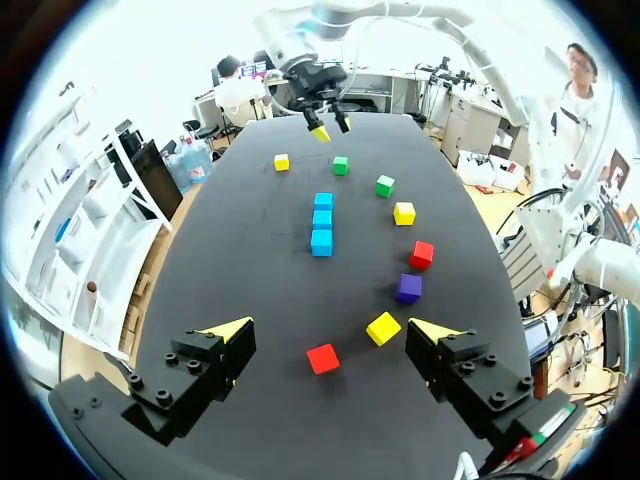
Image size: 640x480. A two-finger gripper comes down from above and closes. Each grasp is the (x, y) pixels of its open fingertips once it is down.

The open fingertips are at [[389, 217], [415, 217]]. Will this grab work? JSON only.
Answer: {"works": true}

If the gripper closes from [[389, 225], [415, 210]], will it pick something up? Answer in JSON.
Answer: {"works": true}

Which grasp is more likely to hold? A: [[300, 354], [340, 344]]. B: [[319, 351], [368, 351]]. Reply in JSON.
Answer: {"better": "A", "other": "finger_hits_object"}

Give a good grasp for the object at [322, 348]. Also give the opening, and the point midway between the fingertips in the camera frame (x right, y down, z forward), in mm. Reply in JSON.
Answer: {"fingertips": [[305, 367], [343, 353]], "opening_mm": 52, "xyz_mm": [-7, 144, 234]}

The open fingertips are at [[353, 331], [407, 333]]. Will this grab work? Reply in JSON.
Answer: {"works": true}

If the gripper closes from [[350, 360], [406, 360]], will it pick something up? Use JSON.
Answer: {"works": false, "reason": "misses"}

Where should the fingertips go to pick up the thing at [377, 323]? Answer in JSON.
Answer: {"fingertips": [[365, 344], [396, 319]]}

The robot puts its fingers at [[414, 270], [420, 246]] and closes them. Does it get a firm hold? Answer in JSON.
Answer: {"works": true}

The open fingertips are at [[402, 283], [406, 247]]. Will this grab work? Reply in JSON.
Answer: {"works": false, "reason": "slips"}

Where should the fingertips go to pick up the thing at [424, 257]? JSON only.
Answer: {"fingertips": [[404, 253], [434, 263]]}

